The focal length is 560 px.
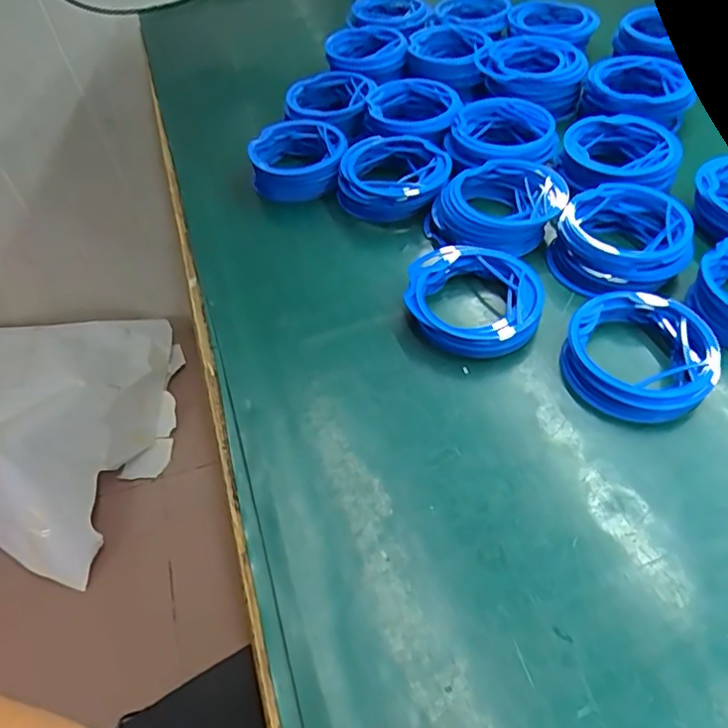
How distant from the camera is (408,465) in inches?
14.34

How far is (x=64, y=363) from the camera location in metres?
1.17

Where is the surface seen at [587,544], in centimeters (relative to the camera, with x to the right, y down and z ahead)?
(12.9, 10.4, 32.5)

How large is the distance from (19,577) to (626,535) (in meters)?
1.21

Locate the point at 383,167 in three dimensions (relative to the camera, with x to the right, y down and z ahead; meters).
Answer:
(0.019, -0.196, 0.558)

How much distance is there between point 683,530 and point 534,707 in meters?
0.14

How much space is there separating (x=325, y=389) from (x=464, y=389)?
99mm

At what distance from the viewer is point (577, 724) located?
27.0 centimetres

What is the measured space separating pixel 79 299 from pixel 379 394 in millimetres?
1229

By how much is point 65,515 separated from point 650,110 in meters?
1.15

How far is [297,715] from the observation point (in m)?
0.28

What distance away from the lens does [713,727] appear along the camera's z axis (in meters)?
0.27

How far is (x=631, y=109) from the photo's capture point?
54.1cm

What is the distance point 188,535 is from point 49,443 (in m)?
0.32

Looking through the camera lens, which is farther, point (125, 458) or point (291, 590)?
point (125, 458)

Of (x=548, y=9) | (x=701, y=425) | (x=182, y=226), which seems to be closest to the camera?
(x=701, y=425)

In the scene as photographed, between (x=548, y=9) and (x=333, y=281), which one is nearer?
(x=333, y=281)

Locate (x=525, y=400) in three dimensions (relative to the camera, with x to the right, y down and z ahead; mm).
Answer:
(111, 25, 387)

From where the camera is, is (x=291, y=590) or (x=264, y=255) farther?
(x=264, y=255)

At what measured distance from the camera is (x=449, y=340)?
412 millimetres

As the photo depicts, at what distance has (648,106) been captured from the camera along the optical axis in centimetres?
54.3

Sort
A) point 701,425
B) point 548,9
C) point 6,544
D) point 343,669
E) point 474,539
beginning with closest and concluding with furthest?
point 343,669
point 474,539
point 701,425
point 548,9
point 6,544

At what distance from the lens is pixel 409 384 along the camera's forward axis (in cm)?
40.3
